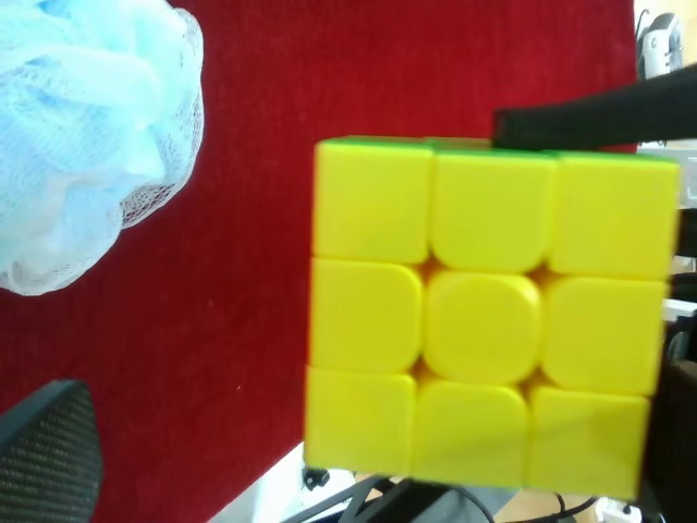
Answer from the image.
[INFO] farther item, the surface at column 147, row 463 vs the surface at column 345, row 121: surface at column 345, row 121
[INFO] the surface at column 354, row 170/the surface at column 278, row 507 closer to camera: surface at column 354, row 170
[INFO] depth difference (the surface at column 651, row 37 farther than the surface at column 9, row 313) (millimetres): 1111
